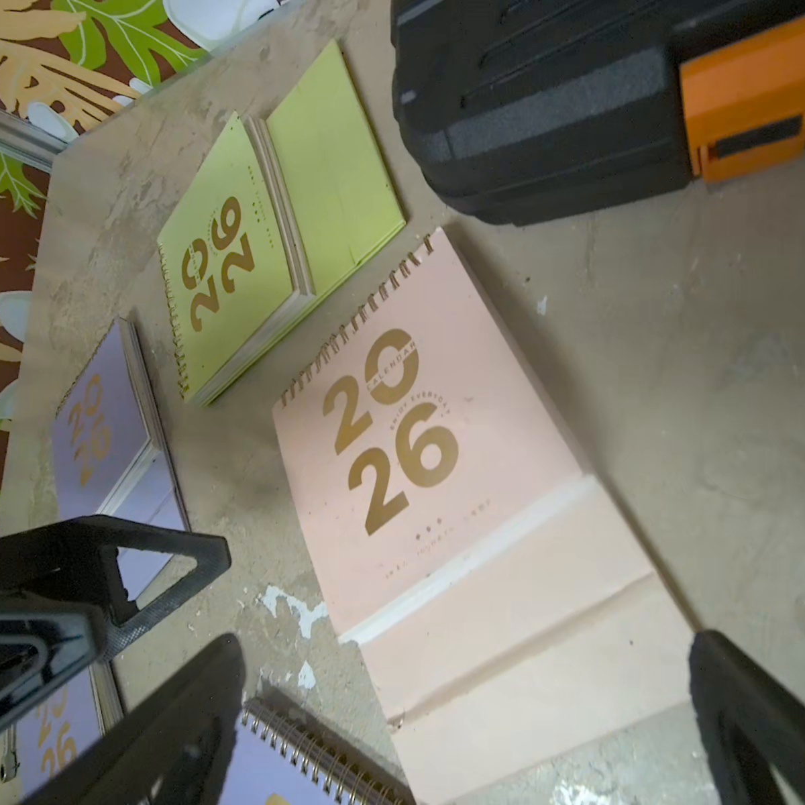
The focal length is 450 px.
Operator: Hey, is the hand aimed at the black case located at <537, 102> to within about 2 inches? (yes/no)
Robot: No
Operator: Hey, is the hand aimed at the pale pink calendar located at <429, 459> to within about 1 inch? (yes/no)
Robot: No
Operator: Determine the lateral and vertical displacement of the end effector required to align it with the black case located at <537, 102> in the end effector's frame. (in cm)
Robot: Move the gripper 2 centimeters right and 10 centimeters up.
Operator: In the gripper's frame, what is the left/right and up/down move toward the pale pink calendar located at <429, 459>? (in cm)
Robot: It's 2 centimeters left and 4 centimeters down.
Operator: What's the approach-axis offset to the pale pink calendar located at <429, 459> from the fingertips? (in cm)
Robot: 12 centimeters forward.
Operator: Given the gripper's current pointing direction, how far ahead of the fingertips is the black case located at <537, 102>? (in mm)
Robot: 109 millimeters in the pointing direction.
